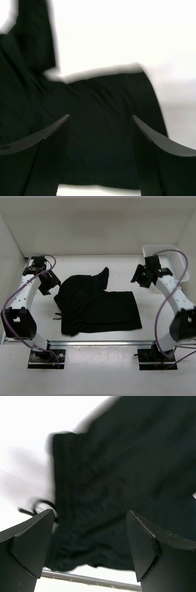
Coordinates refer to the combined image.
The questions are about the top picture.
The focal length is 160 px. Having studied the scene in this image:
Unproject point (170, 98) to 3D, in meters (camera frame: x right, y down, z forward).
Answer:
(0.125, 0.001, 0.270)

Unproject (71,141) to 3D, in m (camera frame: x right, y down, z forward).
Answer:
(-0.062, 0.105, 0.383)

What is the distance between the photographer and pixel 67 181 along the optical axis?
0.43 m

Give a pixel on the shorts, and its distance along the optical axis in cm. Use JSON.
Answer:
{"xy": [99, 106], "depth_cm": 32.8}

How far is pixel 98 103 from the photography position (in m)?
0.33

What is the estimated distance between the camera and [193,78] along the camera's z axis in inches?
9.74

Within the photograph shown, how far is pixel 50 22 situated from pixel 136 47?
0.18 meters

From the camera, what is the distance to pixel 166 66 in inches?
10.14

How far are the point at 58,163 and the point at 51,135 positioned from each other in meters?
0.03

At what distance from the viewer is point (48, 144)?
0.10m

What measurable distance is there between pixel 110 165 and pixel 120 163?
0.089 feet

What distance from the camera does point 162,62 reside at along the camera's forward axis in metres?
0.26

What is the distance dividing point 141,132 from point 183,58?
19.7cm

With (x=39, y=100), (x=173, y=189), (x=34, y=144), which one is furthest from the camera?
(x=39, y=100)

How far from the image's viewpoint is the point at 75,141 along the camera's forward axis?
37.8cm

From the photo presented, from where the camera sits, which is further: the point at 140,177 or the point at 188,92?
the point at 188,92

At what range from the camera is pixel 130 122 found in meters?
0.31

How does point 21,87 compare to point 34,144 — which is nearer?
point 34,144
